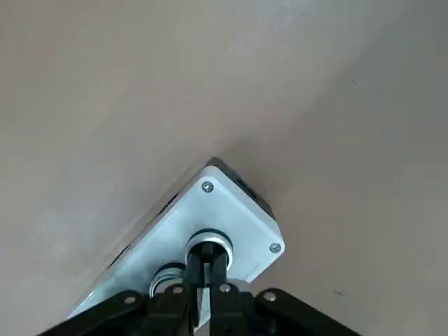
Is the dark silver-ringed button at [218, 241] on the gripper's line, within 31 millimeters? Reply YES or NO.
YES
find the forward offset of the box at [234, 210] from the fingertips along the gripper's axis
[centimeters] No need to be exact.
Roughly 1 centimeter ahead of the tips.
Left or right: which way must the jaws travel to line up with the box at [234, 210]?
Right.
